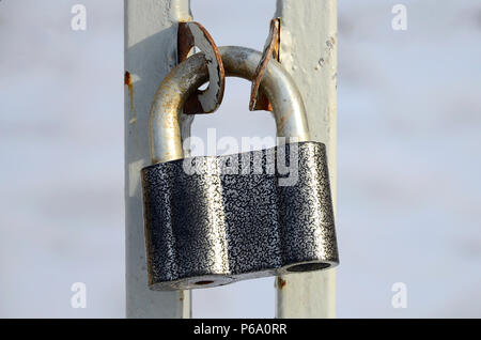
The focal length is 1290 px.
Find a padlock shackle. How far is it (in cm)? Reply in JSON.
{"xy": [199, 76], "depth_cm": 57.8}
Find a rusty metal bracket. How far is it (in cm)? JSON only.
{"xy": [214, 66], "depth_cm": 56.4}
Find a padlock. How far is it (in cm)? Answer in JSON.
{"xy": [231, 200], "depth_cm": 56.5}
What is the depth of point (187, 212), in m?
0.554
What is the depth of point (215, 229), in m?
0.557
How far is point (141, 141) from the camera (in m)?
0.610
